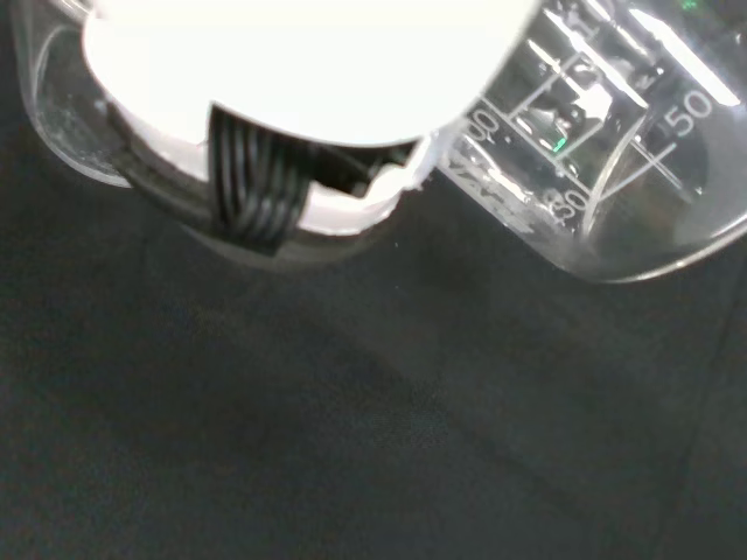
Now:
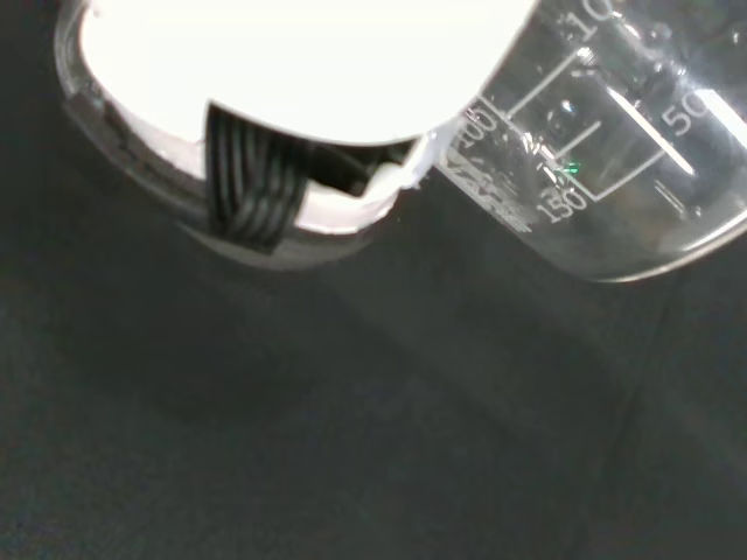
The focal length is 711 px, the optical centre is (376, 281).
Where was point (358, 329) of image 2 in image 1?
[355, 368]
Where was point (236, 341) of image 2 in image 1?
[216, 381]
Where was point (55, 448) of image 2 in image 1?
[14, 497]
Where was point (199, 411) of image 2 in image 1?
[174, 457]
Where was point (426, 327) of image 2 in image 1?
[434, 365]
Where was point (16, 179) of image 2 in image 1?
out of view
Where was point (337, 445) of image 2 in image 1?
[335, 496]
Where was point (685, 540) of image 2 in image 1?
out of view
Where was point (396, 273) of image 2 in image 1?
[396, 307]
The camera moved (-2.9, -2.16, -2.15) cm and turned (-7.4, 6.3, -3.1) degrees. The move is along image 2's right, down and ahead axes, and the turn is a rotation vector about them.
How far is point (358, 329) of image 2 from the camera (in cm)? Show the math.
Same point in image 1: (355, 368)
Lens distortion: small
Without the rotation = (355, 368) rotated by (7.4, -6.3, 3.1) degrees = (274, 273)
Shift in x = 274 - 358 = -84 px
Pixels from centre = 274 - 376 = -102 px
Depth = (focal length * move right - pixels from centre * move ahead) / shift = (711 * (-2.9) - (-102) * (-2.15)) / (-84) = (-2061.9 - 219.3) / (-84) = -2281.2 / (-84) = 27.2 cm
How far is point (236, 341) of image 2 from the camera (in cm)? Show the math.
Same point in image 1: (216, 381)
Lens distortion: small
Without the rotation = (216, 381) rotated by (7.4, -6.3, 3.1) degrees = (130, 279)
Shift in x = 130 - 236 = -106 px
Pixels from centre = 130 - 376 = -246 px
Depth = (focal length * move right - pixels from centre * move ahead) / shift = (711 * (-2.9) - (-246) * (-2.15)) / (-106) = (-2061.9 - 528.9) / (-106) = -2590.8 / (-106) = 24.4 cm
